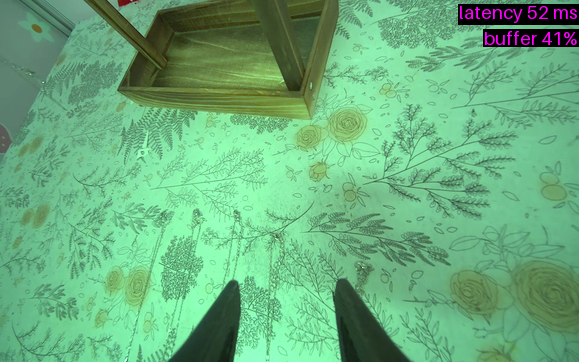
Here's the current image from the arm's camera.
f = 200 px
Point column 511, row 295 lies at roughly 13 cm from the camera.
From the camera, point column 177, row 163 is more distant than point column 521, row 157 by 11 cm.
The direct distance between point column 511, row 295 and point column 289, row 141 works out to 20 cm.
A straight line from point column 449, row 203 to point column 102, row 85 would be 55 cm long.
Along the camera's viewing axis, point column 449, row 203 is 16 cm out.
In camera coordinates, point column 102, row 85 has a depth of 37 cm.
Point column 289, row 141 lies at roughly 22 cm from the camera.
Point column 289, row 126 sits 22 cm from the camera.
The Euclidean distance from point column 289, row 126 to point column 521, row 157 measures 19 cm.
